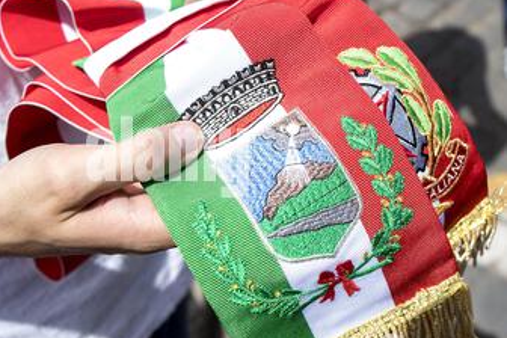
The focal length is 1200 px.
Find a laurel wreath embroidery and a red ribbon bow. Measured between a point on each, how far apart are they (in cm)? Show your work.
Laurel wreath embroidery: at (346, 275), depth ≈ 55.7 cm
Red ribbon bow: at (338, 279), depth ≈ 55.7 cm
Difference in the image plane ≈ 0.4 cm
Depth difference = 55.7 - 55.7 = 0.0 cm
Total distance = √(difference in the image plane² + depth difference²) = √(0.4² + 0.0²) = 0.4 cm
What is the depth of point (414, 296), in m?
0.574
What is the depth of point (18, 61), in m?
0.617
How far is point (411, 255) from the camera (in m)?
0.563
